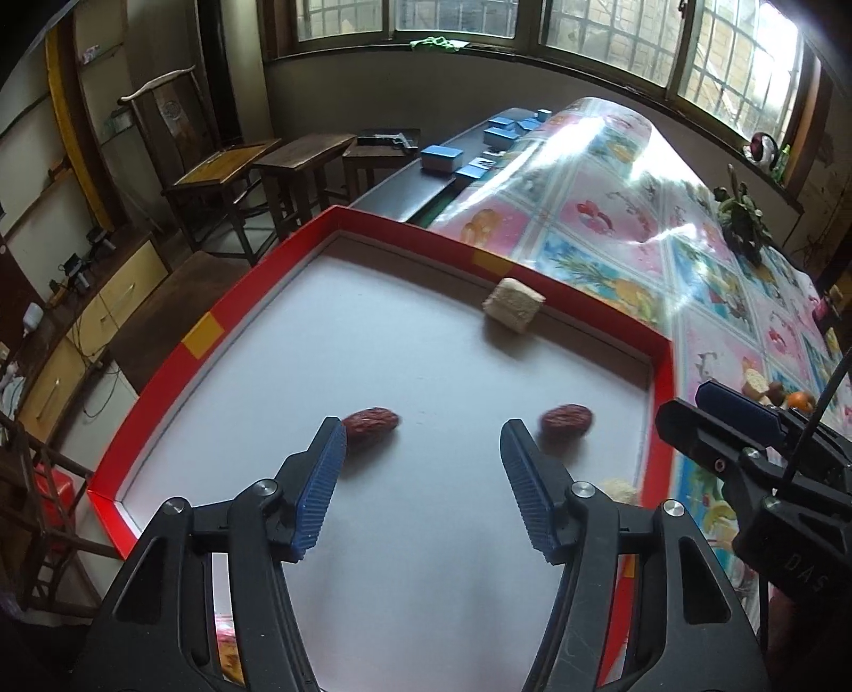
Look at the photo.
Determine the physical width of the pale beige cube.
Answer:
28 millimeters
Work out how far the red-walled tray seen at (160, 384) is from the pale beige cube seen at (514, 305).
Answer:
207 millimeters
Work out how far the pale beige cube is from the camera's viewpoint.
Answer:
181 millimeters
